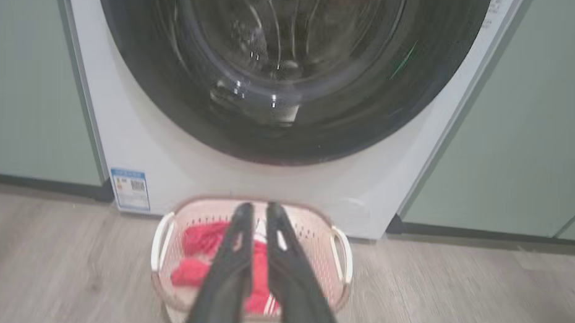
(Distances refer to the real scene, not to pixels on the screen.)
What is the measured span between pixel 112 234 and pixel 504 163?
2.780 ft

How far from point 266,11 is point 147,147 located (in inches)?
12.53

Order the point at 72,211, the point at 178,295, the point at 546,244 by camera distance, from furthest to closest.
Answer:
the point at 546,244
the point at 72,211
the point at 178,295

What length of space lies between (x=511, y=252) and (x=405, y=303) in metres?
0.427

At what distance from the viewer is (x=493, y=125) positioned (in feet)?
1.896

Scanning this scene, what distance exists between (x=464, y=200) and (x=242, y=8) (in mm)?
598

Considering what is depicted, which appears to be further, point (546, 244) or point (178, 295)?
point (546, 244)

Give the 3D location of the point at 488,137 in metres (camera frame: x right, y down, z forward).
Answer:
(0.379, -0.045, 0.593)

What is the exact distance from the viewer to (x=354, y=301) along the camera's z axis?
24.34 inches

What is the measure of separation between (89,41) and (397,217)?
704mm

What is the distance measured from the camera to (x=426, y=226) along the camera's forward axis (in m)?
0.752

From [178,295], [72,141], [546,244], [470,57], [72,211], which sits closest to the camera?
[178,295]

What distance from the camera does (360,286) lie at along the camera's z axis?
25.62 inches

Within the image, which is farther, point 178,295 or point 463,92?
point 463,92

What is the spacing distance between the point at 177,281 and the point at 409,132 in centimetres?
46.6

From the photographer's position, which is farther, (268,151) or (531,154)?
(531,154)

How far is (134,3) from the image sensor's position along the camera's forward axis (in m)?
0.405

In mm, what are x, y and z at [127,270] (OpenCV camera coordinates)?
(-326, 221, 574)

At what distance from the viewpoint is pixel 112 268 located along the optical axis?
57.3 cm

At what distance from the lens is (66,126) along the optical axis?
551 millimetres

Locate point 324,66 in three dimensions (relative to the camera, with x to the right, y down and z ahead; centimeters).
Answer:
(6.1, -15.6, 52.5)

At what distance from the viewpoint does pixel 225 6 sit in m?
0.476

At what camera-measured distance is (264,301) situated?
478 millimetres
